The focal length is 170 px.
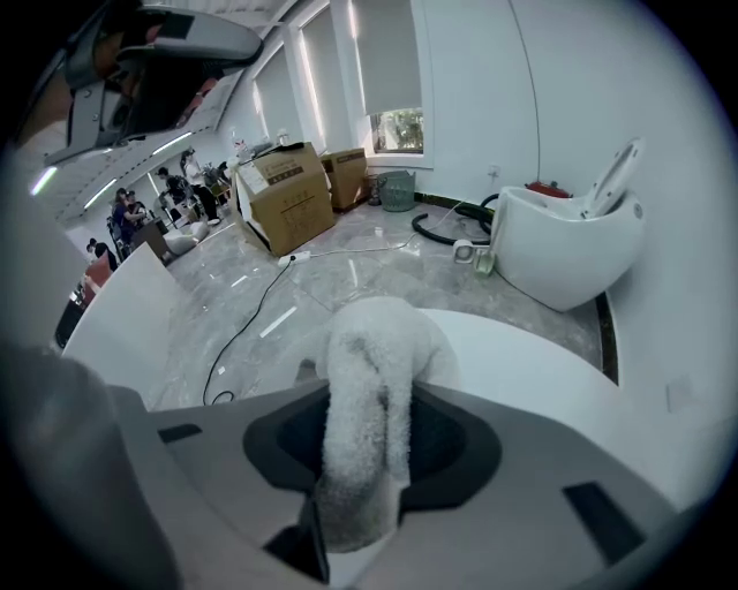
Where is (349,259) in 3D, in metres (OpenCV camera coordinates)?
(-0.145, -0.220, 1.019)

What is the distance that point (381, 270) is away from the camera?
926 mm

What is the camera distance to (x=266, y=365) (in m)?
0.61

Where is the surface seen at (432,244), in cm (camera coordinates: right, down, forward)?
(37.2, -32.8, 104.3)

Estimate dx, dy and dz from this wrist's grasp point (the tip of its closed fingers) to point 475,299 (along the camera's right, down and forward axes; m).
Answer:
(0.471, -0.042, 0.622)

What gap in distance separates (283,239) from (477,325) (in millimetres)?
1238

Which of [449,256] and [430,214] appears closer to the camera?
[449,256]

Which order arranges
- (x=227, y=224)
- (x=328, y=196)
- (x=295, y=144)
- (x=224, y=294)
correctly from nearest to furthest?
(x=295, y=144) < (x=224, y=294) < (x=328, y=196) < (x=227, y=224)

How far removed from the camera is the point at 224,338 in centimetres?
71.7

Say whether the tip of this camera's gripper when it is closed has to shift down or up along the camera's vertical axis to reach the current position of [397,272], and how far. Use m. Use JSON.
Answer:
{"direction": "up", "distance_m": 0.179}

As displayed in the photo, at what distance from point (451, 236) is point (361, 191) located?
1049mm

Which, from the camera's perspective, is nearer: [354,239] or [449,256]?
[449,256]

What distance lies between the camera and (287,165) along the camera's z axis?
86.4 centimetres

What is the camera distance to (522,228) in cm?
54.6

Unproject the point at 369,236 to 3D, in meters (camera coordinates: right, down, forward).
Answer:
(-0.033, -0.422, 1.185)

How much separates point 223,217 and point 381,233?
10.770 ft

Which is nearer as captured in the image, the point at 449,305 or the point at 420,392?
the point at 420,392

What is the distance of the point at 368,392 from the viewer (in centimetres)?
7.4

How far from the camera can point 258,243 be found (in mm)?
1176

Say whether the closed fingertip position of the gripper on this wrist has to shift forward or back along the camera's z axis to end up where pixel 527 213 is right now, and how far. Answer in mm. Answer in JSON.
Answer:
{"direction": "forward", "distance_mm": 393}

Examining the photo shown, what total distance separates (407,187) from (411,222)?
0.36m

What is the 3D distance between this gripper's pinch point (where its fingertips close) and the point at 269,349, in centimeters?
73.0

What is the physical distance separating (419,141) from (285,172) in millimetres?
1473

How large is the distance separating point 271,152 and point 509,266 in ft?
4.80

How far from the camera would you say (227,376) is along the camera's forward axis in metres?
0.58

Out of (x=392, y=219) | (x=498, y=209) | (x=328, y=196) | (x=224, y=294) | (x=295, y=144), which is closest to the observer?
(x=498, y=209)

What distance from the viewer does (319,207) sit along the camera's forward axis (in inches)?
46.55
